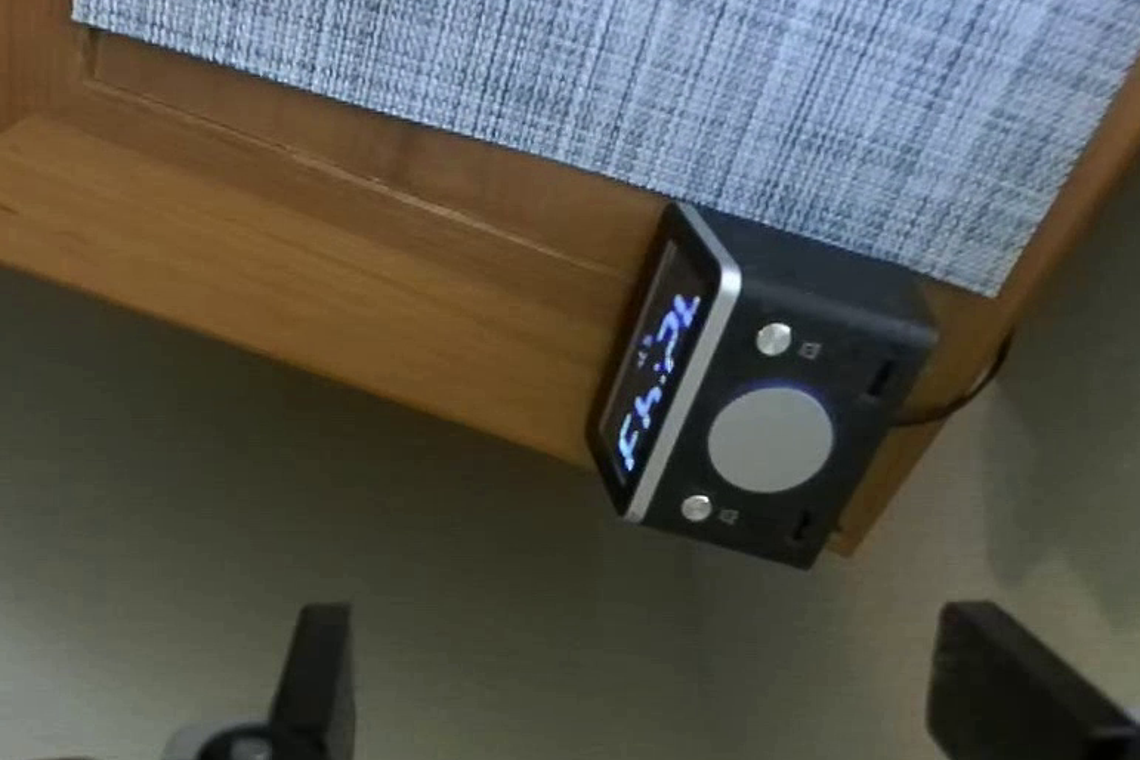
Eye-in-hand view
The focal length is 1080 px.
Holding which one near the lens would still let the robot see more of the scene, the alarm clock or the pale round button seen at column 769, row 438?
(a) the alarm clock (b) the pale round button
(b)
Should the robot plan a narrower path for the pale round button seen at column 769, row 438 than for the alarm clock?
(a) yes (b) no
(a)
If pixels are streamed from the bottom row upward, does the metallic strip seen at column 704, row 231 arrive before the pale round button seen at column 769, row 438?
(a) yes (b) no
(b)
